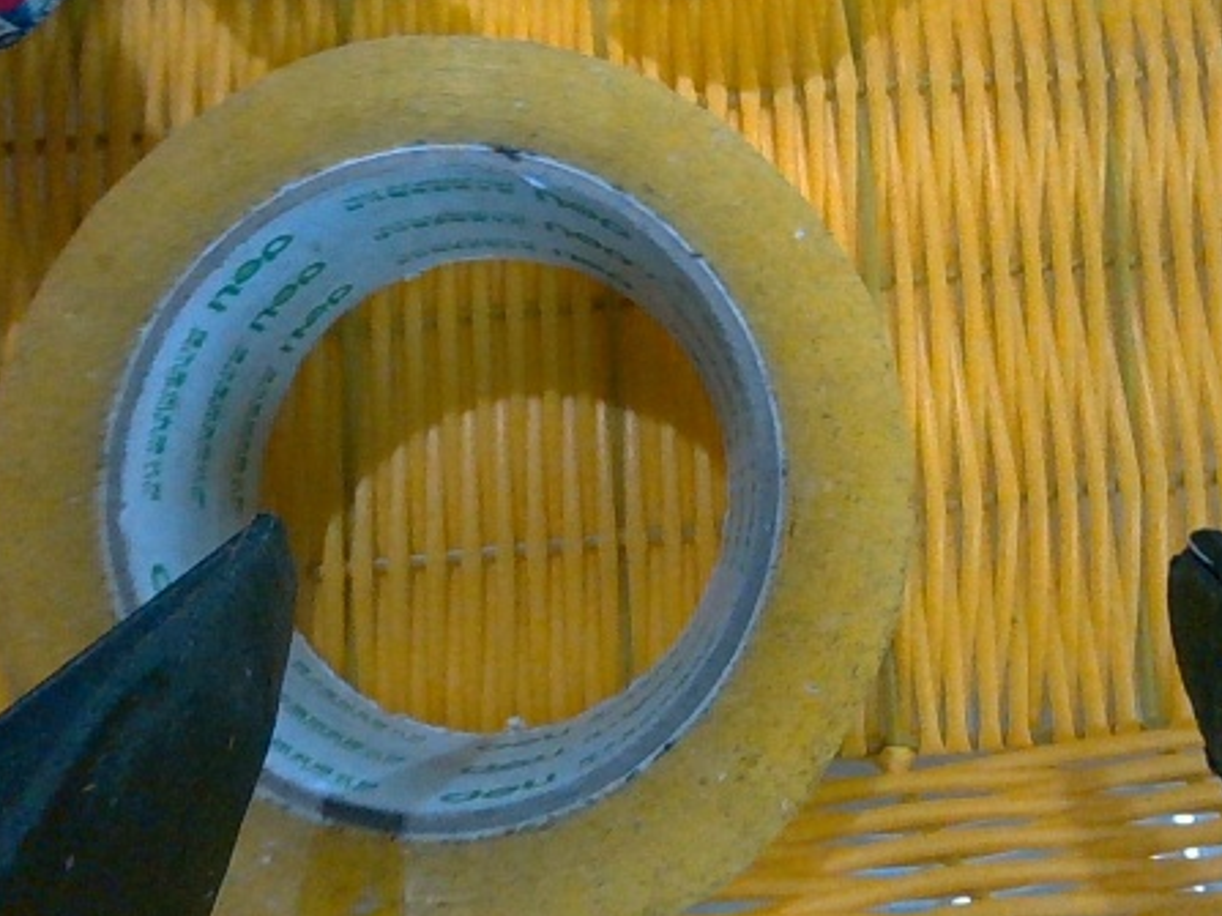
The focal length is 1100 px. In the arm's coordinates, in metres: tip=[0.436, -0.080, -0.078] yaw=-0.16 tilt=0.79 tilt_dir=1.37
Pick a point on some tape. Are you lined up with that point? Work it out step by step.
Tape: at (843, 485)
Where the gripper would land if lowered straight down: (642, 586)
Gap right in the image ≈ 0.018 m
Gap up in the image ≈ 0.010 m
Image right, in the arm's axes = (cos(yaw), sin(yaw)) = (cos(-0.16), sin(-0.16)) = (0.987, -0.159)
Image up, in the arm's axes = (-sin(yaw), cos(yaw)) = (0.159, 0.987)
Move = gap right × image right + gap up × image up = 0.018 × (0.987, -0.159) + 0.010 × (0.159, 0.987) = (0.019, 0.007) m
Goal = tip + move = (0.436, -0.080) + (0.019, 0.007) = (0.455, -0.073) m
Length of the move = √(0.019² + 0.007²) = 0.02025 m
Lined up (within 0.02 m)? 0.02025 ≥ 0.02, so no
